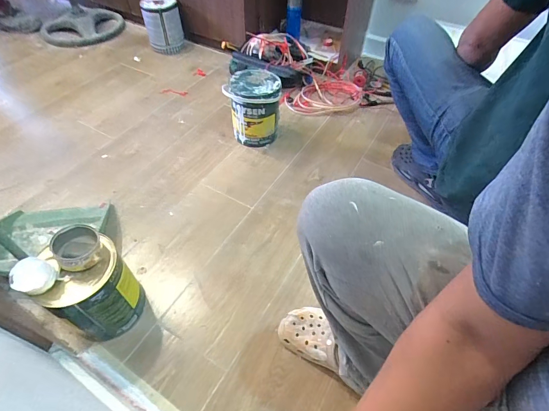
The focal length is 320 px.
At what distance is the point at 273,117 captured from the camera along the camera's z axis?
1107 mm

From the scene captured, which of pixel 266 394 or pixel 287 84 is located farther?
pixel 287 84

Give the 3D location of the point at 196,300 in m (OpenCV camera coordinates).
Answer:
(-0.194, 0.237, 0.804)

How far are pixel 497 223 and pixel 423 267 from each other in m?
0.134

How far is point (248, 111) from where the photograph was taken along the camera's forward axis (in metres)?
1.038

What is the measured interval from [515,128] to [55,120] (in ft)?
4.883

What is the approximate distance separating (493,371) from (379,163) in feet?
3.010

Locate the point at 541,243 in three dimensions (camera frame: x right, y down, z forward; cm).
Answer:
(16.9, 2.4, 20.4)

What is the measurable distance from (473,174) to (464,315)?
0.391 meters

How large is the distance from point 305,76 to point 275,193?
61.6cm

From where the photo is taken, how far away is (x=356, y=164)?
1.134 m

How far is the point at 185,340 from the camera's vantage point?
74.8 cm

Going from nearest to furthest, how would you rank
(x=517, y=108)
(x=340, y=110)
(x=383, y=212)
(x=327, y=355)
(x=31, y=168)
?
(x=383, y=212) → (x=517, y=108) → (x=327, y=355) → (x=31, y=168) → (x=340, y=110)

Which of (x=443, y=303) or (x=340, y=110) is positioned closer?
(x=443, y=303)

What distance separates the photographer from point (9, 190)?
39.66 inches

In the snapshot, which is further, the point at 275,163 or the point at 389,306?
the point at 275,163

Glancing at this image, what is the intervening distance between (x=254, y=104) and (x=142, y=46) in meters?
1.036

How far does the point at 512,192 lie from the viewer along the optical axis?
0.223 m

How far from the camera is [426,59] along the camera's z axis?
0.734m

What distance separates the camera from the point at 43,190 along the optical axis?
1030 mm

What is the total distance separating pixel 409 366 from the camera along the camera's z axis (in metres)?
0.317

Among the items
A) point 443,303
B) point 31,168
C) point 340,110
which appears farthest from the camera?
point 340,110

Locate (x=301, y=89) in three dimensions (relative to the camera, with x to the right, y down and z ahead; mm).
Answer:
(112, -484, 1345)
